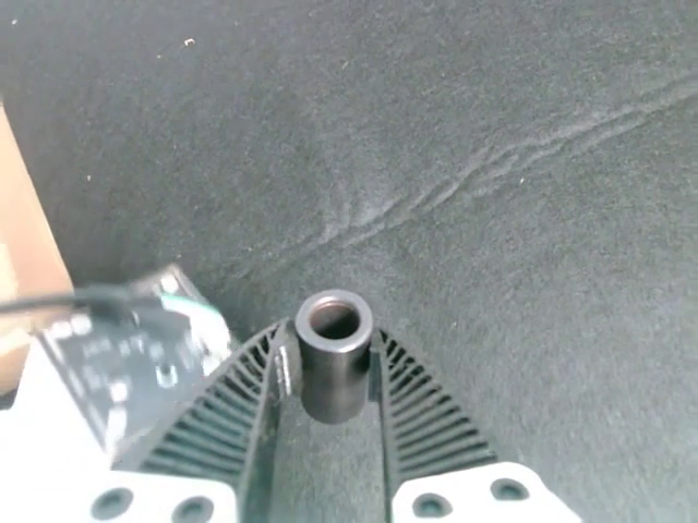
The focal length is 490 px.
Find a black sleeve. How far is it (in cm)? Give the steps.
Pixel: (328, 386)
Edge pixels: (303, 360), (370, 353)
Span in the image = sqrt((370 - 303)^2 + (360 - 353)^2) = 67 px
Actual span: about 1.7 cm
Depth = focal length * actual span / span in the image = 490 * 1.7 / 67 = 12.4 cm
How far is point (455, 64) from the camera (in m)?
0.244
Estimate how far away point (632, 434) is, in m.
0.196
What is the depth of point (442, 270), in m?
0.217
